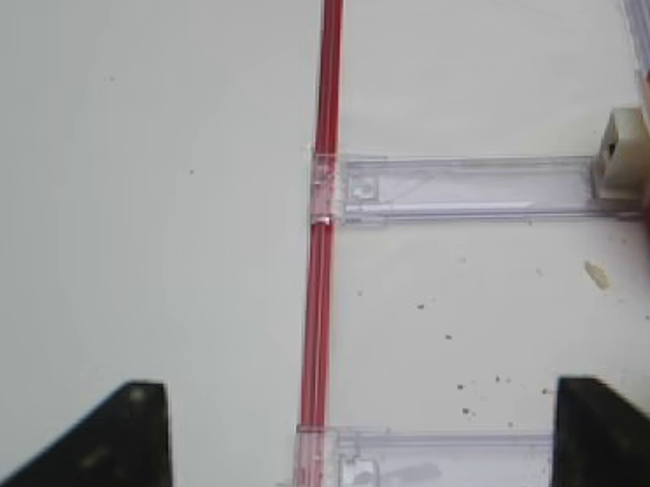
Which one is more distant from the lens: the spot at <247, 46> or the spot at <363, 361>?
spot at <247, 46>
Tell me the distance from the viewpoint to the spot at <20, 382>. Give it in cm. Roughly is fine. Leave out the unit.
37
Estimate how far from the lens the spot at <479, 139> is. Give it in cm. Roughly is fine. Leave out the unit.
42
How far from the camera would you say the spot at <500, 142> is? Give it in cm. Roughly is fine. Leave out the unit.
42
